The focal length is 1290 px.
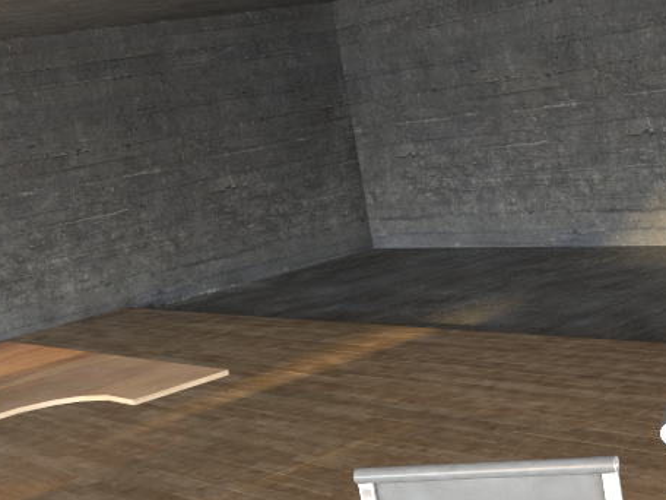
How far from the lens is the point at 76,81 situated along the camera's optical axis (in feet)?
38.1

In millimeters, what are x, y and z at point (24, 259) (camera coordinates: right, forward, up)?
(-2681, 11320, -82)

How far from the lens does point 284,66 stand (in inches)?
510

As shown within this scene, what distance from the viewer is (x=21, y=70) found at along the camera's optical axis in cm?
1131

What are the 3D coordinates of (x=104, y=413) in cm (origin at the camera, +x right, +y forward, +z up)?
(-134, 763, -96)

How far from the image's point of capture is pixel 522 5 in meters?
11.2

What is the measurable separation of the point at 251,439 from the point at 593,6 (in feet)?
18.7

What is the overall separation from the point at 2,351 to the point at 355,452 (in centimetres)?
165

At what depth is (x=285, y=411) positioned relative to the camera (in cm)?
688

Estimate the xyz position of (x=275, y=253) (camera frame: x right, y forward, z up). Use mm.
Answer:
(-571, 12878, -36)

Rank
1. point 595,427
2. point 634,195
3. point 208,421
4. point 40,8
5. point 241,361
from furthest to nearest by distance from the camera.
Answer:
point 634,195 → point 40,8 → point 241,361 → point 208,421 → point 595,427

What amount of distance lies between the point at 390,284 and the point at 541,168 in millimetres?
1758

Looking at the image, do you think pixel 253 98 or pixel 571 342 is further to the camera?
pixel 253 98

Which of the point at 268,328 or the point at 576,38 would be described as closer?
the point at 268,328

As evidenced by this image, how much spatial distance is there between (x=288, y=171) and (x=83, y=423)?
588cm

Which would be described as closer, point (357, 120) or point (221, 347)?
point (221, 347)

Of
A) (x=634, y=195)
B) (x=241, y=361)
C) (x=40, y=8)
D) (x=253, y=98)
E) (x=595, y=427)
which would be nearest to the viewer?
(x=595, y=427)

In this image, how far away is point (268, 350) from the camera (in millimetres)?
8651

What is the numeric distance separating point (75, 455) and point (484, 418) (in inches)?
85.8

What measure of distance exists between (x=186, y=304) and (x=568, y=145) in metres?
3.76

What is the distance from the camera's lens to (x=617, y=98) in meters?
10.6

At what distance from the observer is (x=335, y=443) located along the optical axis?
608 cm

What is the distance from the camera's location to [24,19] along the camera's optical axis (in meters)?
9.62
